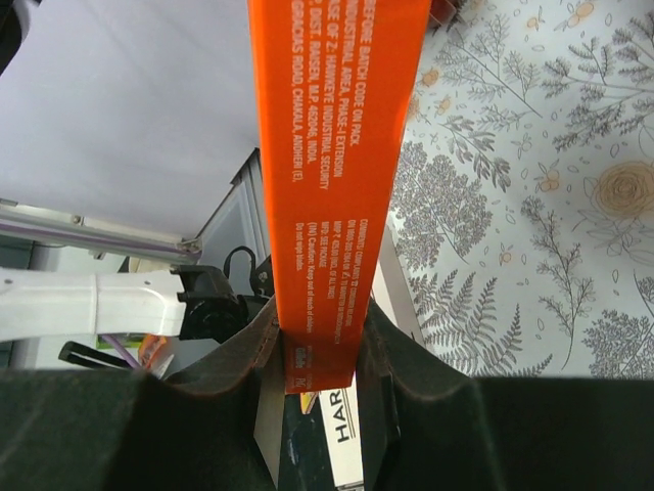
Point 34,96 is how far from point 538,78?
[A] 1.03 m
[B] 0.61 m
B
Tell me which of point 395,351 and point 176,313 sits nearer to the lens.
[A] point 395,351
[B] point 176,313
A
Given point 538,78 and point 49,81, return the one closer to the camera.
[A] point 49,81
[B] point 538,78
B
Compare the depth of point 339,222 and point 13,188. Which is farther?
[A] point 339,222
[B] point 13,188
B
